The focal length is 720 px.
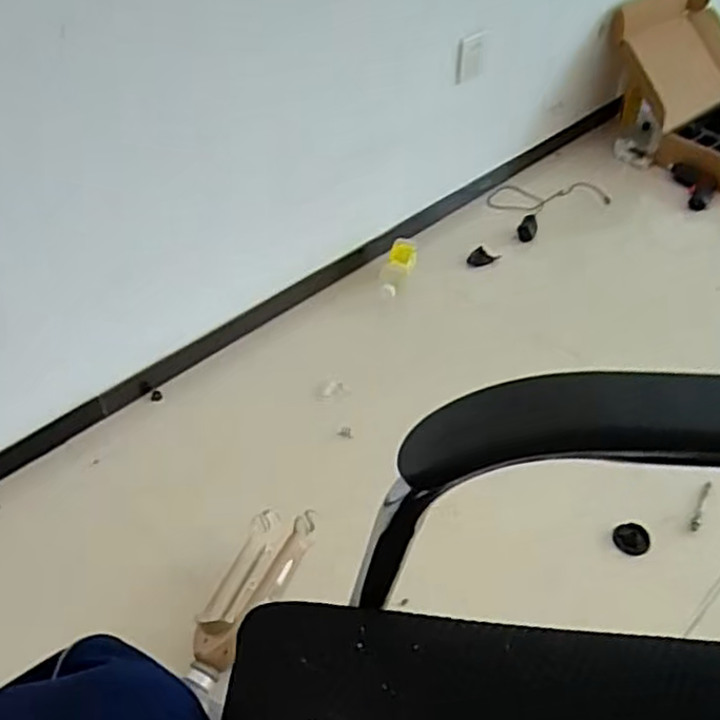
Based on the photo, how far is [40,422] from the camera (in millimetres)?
1115

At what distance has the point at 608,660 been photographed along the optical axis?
461 mm

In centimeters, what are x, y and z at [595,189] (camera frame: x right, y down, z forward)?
(57.5, -40.9, 181.6)

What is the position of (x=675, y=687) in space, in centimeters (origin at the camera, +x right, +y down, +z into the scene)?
(20.7, 21.5, 44.5)

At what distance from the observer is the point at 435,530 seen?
3.724ft

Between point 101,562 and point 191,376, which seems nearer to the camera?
point 101,562

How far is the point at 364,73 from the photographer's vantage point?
47.42 inches

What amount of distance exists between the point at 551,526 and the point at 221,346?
0.682 meters

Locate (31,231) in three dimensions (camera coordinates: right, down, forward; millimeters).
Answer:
(-364, -139, 820)

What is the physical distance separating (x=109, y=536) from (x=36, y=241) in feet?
1.567

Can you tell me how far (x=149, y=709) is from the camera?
0.382 meters

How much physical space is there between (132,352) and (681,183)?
1.369 m

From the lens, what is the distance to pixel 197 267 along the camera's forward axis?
3.896 feet

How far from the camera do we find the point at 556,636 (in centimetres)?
48.0

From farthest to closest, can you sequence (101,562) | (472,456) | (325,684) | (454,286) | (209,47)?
(454,286) > (101,562) > (209,47) > (325,684) > (472,456)

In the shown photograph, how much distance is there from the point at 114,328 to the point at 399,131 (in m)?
0.699

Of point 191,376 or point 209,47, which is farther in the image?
point 191,376

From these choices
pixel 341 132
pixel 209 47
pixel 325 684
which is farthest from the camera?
pixel 341 132

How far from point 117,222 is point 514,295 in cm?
85.1

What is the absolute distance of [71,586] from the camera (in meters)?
1.062

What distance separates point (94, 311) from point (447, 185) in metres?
0.944

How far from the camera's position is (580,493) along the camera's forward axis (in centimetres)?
109.2

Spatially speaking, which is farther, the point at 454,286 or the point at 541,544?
the point at 454,286
